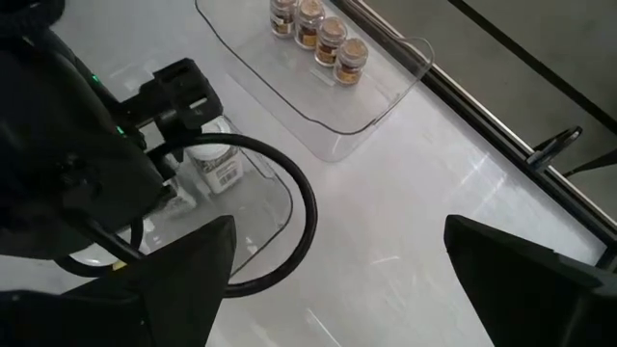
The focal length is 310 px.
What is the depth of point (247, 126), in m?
0.423
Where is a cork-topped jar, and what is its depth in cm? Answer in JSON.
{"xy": [305, 22], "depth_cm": 42.3}
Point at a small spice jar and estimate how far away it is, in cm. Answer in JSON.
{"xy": [352, 56], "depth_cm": 40.0}
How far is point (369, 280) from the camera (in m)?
0.370
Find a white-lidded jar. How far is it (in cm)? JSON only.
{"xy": [217, 158], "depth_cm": 29.6}
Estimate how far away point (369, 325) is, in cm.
35.4
